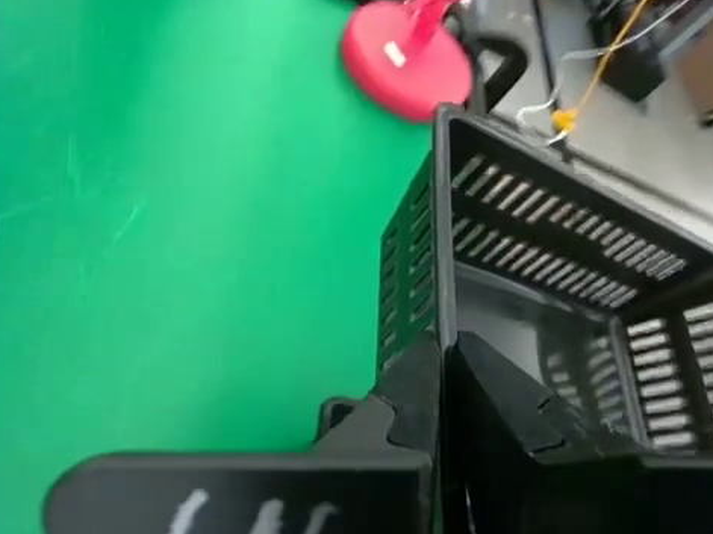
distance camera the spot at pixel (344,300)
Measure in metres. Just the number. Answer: 0.375
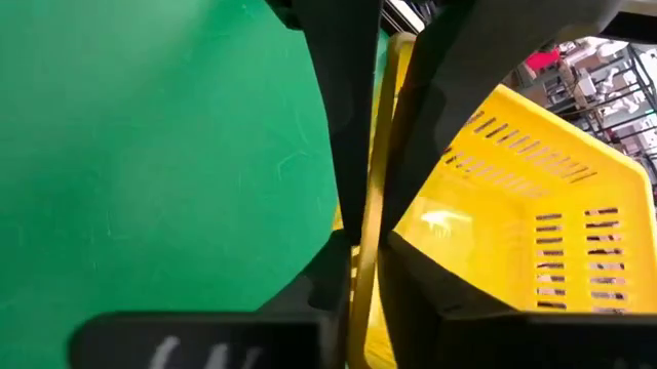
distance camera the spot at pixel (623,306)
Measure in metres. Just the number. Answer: 0.171
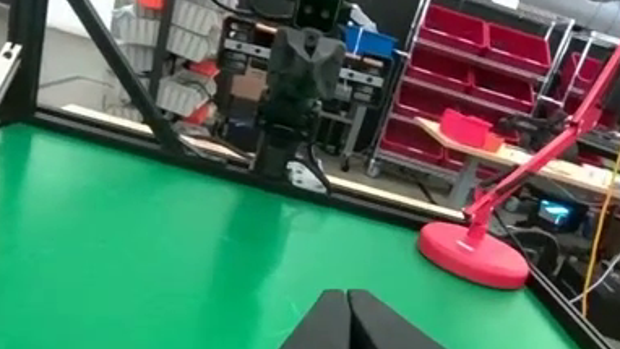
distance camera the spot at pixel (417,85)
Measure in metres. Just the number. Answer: 3.980
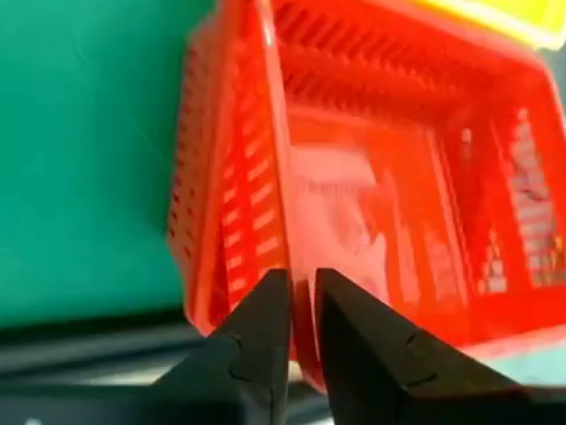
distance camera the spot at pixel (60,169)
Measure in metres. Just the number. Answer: 0.169
